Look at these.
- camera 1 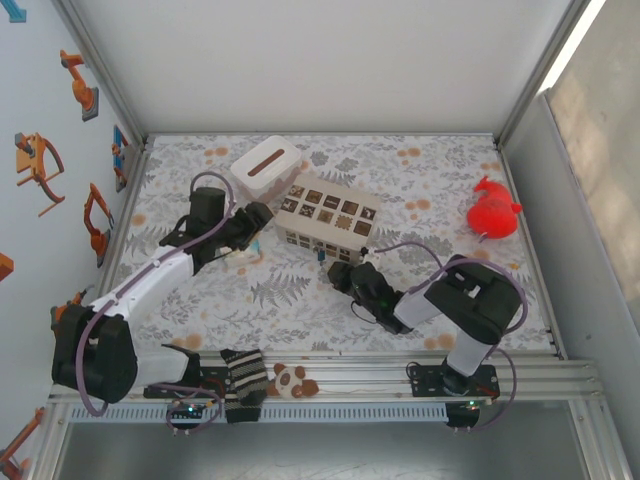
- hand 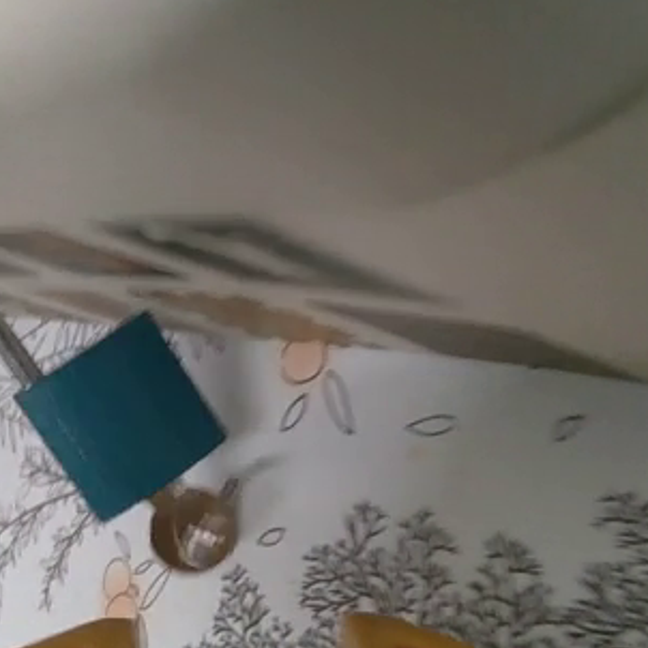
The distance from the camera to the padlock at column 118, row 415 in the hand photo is 13 cm.
